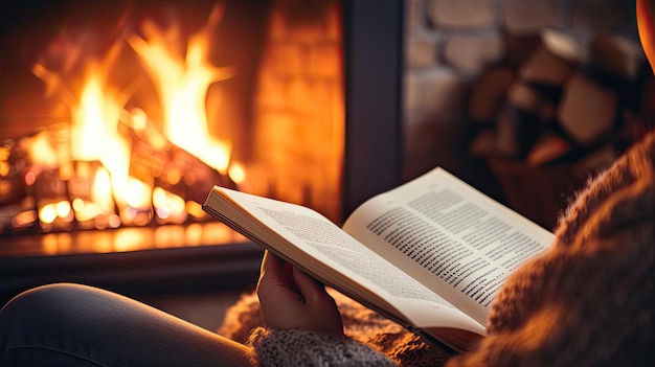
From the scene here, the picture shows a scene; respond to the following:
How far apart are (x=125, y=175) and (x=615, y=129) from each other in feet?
3.56

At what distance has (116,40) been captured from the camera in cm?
158

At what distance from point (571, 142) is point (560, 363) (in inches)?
58.4

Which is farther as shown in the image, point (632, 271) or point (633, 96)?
point (633, 96)

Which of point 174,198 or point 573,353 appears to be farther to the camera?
point 174,198

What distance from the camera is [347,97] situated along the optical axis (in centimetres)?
161

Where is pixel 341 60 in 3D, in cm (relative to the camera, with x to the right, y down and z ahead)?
(3, -25, 162)

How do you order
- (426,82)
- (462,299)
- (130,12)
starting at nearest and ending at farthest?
(462,299) < (130,12) < (426,82)

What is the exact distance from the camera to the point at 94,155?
1.60 metres

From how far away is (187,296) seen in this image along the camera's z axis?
1.58 metres

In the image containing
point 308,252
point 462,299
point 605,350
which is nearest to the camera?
point 605,350

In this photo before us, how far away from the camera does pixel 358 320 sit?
821 millimetres

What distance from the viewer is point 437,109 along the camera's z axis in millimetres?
1987

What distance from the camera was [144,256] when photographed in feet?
5.03

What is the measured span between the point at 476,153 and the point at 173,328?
1.46 m

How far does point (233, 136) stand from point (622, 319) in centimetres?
134

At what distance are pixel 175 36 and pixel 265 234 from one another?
1.11 meters

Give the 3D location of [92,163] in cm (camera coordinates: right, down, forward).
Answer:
(-47, -4, 159)

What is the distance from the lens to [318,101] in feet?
5.50

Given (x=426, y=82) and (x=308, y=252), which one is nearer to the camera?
(x=308, y=252)

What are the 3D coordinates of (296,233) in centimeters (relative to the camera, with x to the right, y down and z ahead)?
(-2, 4, 61)

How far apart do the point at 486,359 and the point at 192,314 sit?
1.12 metres

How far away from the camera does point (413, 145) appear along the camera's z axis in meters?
1.99
